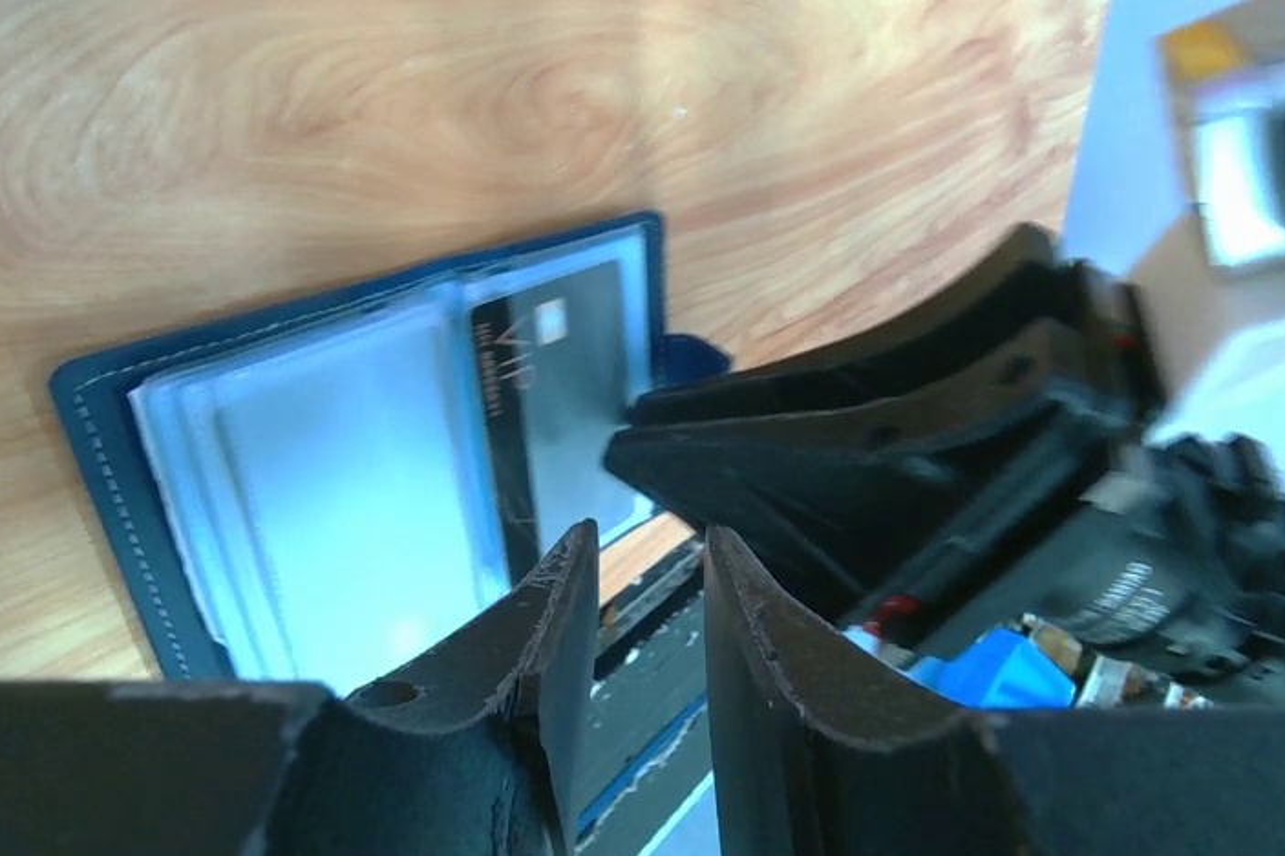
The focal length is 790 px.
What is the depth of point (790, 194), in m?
0.30
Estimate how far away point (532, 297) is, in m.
0.20
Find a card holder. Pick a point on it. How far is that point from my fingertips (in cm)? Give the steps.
Where the fingertips would meet: at (650, 539), depth: about 14.9 cm
Card holder: at (339, 447), depth: about 17.0 cm
Ahead = object depth - fingertip depth = 17.0 - 14.9 = 2.1 cm
Right of the fingertips: about -6.7 cm
Down from the fingertips: about -1.7 cm
Straight-line distance = sqrt(ahead^2 + right^2 + down^2) = sqrt(2.1^2 + (-6.7)^2 + (-1.7)^2) = 7.2 cm
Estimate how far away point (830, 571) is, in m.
0.20
